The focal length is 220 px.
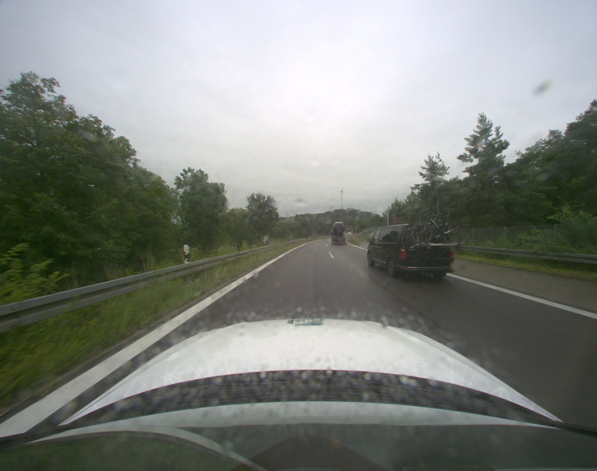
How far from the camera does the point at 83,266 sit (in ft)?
26.1

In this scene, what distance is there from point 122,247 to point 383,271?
11.0m

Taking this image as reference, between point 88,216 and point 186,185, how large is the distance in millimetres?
21682

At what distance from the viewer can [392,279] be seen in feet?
24.7

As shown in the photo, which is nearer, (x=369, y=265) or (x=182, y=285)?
(x=182, y=285)

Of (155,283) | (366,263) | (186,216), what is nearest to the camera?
(155,283)

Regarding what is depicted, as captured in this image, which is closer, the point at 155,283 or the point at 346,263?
the point at 155,283

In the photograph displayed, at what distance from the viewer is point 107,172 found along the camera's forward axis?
8.91 m

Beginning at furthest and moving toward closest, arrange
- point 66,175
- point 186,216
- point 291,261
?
point 186,216, point 291,261, point 66,175

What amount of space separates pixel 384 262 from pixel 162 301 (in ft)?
24.5

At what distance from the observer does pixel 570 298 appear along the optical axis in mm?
5268

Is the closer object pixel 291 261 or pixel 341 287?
pixel 341 287

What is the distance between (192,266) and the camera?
262 inches

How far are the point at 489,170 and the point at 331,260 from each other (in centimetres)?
1619

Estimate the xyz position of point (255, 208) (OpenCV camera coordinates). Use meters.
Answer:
(-7.59, -4.03, 35.51)

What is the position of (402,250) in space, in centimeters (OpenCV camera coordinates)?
(305, 49, 687)

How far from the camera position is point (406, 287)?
6.51 meters

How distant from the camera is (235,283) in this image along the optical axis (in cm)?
717

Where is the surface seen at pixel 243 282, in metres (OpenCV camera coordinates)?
(-1.96, 1.55, 7.34)

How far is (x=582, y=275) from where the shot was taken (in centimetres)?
751

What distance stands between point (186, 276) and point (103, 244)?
4.60m

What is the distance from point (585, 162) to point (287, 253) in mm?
17452

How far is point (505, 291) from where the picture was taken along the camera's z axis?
19.8 feet
